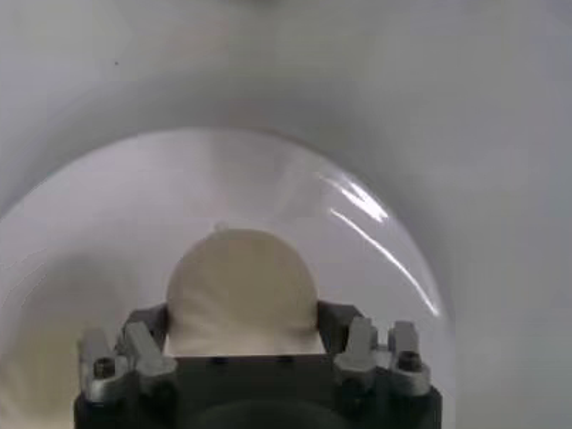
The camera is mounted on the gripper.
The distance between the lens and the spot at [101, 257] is 277 mm.
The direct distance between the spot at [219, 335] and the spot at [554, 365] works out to 264 mm.
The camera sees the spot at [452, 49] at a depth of 341 mm.
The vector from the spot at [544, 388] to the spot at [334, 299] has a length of 169 mm.
